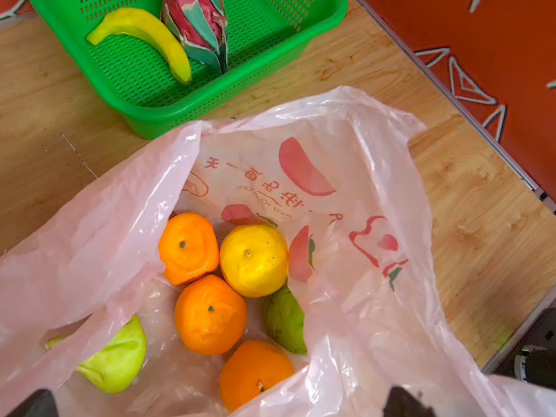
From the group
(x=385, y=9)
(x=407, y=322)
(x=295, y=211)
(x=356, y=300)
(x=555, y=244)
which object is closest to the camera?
(x=407, y=322)

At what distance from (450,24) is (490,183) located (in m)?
0.278

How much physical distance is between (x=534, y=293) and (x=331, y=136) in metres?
0.459

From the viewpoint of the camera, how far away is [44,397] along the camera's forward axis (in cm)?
7.8

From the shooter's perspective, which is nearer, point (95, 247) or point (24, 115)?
point (95, 247)

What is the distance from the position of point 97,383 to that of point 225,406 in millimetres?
129

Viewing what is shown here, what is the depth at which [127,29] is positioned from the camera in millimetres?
454

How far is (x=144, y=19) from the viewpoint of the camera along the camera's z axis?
45.1cm

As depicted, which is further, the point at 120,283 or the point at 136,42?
the point at 136,42

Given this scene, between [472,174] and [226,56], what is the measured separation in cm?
41.0

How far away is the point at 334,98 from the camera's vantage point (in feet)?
0.629

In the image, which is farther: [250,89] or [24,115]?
[250,89]

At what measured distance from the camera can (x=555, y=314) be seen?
51.6 cm

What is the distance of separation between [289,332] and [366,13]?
56.8 cm

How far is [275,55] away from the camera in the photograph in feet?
1.344

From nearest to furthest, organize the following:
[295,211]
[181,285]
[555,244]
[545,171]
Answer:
[295,211], [181,285], [555,244], [545,171]

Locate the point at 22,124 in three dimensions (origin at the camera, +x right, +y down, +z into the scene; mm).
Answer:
(-324, -101, 372)

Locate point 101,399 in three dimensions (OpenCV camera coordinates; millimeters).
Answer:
(-176, 179, 300)

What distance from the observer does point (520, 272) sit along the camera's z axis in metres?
0.532

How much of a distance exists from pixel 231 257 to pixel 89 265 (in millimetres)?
194

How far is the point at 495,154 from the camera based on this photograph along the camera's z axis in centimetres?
61.0

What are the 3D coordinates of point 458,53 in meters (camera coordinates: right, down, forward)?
(0.310, -0.257, 0.672)

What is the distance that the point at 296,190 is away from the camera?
0.289 m
